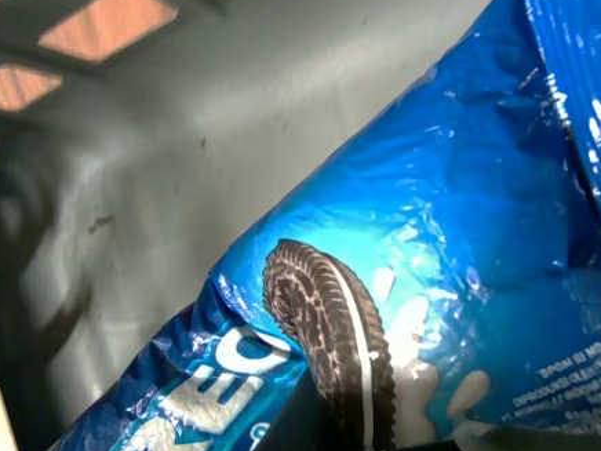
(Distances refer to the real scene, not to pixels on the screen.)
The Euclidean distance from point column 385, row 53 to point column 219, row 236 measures 2.3 in.
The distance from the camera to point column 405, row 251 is 2.3 in.
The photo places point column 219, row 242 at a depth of 4.5 in.
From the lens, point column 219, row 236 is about 4.5 in away.
